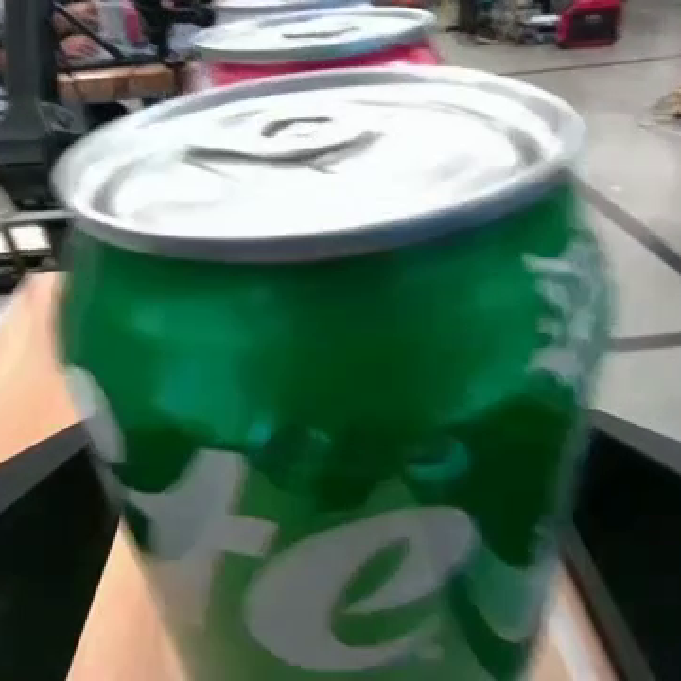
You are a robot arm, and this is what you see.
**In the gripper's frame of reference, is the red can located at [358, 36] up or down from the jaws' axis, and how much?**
Move 7.1 cm up.

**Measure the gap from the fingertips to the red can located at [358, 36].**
About 8.9 cm straight-line.

